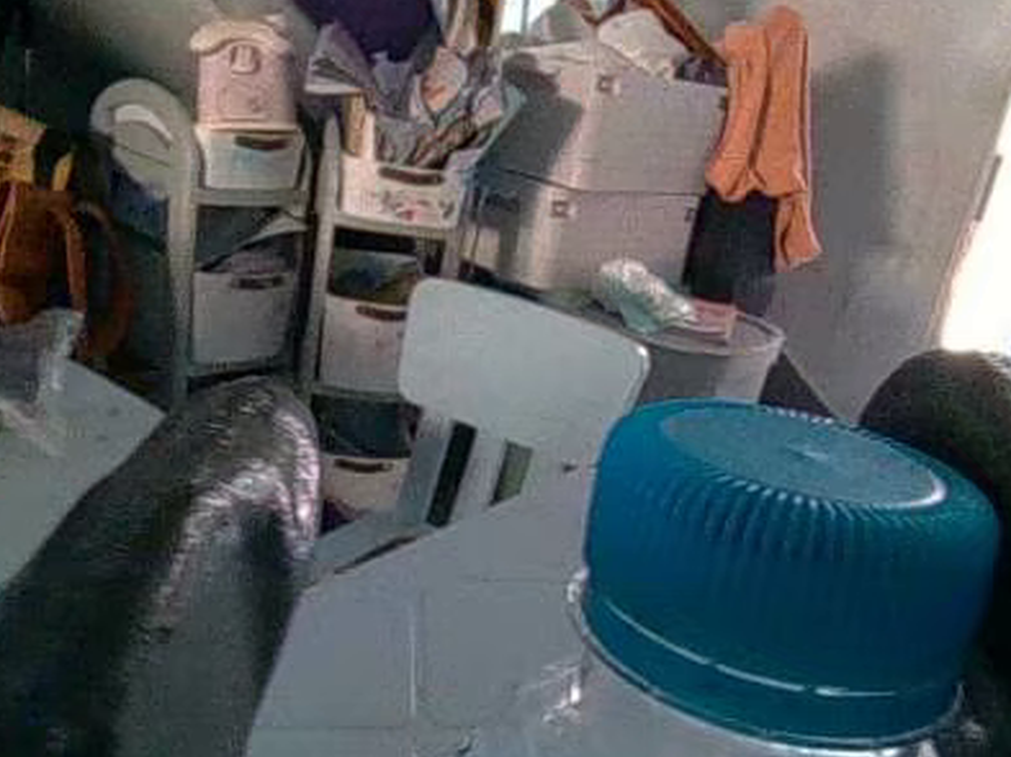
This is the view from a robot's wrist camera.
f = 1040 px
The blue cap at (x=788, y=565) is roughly 0.029 meters across.
